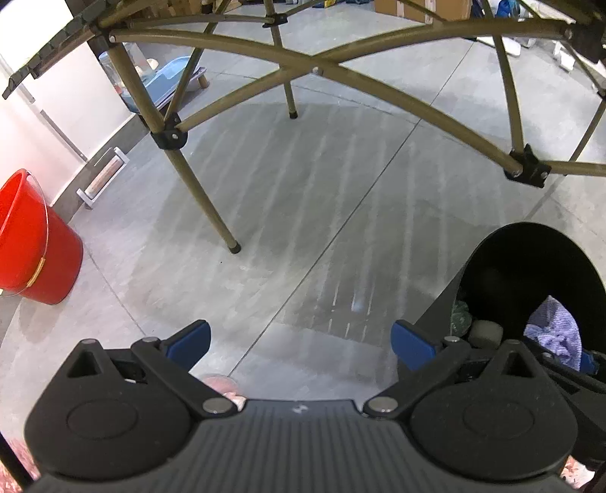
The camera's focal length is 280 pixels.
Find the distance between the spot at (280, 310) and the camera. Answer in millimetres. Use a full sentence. The camera is separated from the spot at (280, 310) by 500 millimetres.
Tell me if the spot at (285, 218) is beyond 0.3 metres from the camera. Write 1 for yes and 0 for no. 1
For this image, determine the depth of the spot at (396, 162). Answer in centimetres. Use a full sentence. The spot at (396, 162) has a depth from the camera of 60.8 centimetres.
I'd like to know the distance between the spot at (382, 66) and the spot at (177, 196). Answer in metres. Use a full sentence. The distance separating the spot at (382, 66) and the spot at (177, 196) is roughly 0.817 metres.
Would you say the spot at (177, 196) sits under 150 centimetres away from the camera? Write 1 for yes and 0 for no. 1
